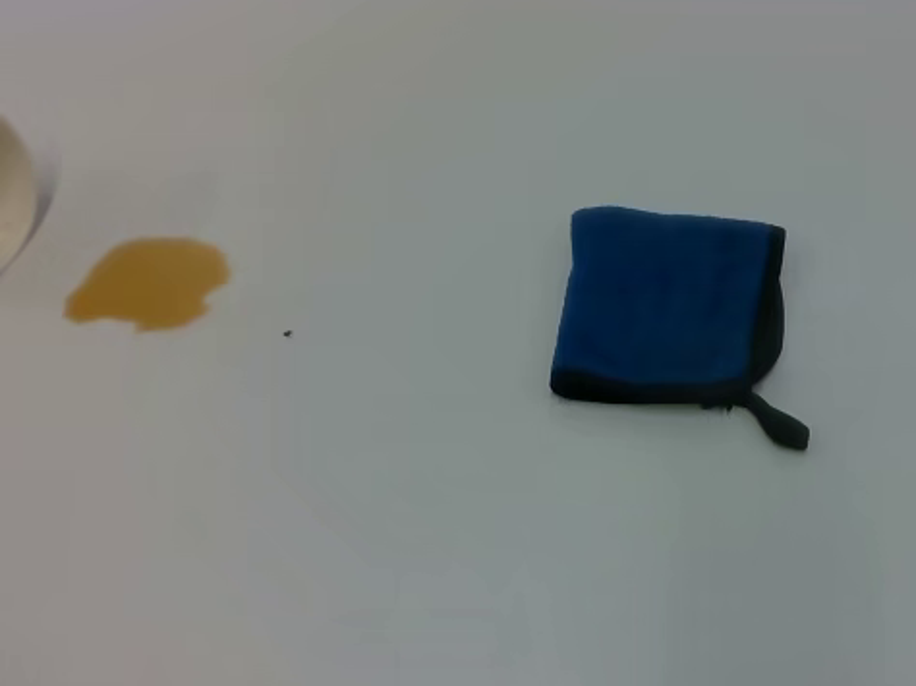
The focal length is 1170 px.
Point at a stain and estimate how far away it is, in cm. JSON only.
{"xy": [151, 285], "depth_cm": 60.2}
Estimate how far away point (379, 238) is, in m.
0.618
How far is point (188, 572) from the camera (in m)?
0.517
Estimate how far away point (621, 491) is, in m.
0.537
